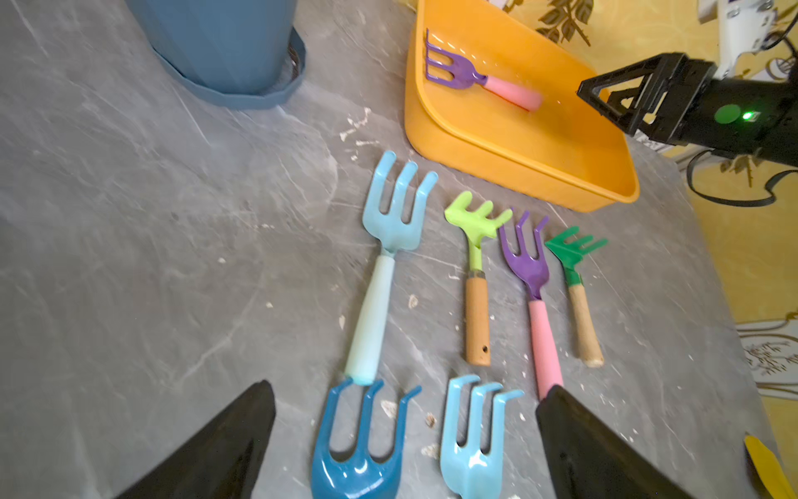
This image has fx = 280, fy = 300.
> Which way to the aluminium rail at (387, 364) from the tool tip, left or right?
I can't answer that: there isn't an aluminium rail in the photo.
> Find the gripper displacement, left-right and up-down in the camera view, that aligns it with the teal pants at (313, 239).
The camera can't see the teal pants from here.
> In the wrist cam, what up/down offset separates the end effector's pointing axis from the rake at (474, 80)?
10 centimeters up
